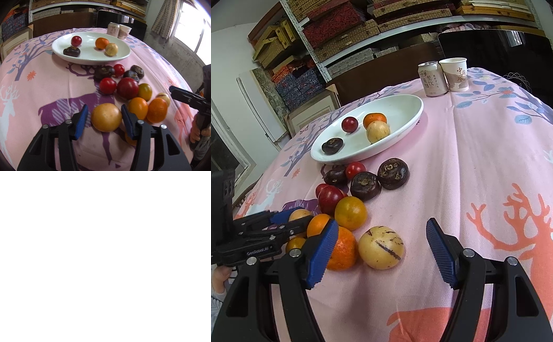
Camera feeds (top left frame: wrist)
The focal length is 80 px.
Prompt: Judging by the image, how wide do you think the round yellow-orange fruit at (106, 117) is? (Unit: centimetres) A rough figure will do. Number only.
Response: 4

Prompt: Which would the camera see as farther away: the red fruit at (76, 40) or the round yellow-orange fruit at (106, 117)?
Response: red fruit

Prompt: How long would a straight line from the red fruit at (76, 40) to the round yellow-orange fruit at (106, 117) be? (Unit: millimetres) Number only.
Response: 244

